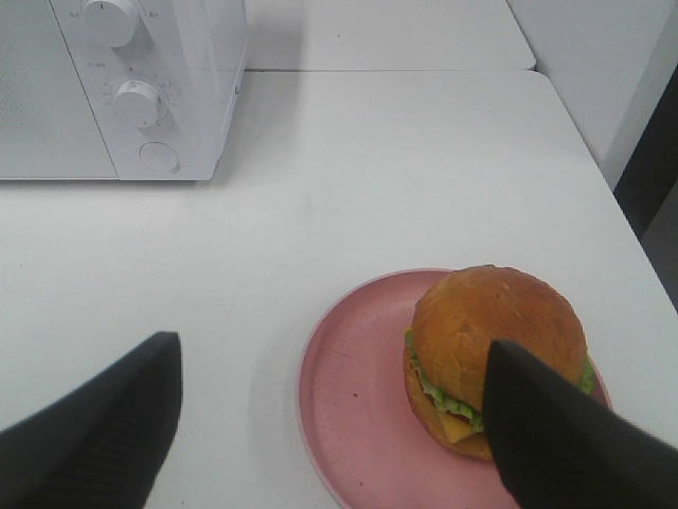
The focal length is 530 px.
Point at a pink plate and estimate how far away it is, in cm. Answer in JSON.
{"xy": [350, 408], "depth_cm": 36.9}
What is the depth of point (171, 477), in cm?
33.9
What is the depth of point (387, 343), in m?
0.405
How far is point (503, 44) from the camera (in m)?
0.730
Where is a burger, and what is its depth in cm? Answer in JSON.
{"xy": [489, 319], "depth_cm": 30.1}
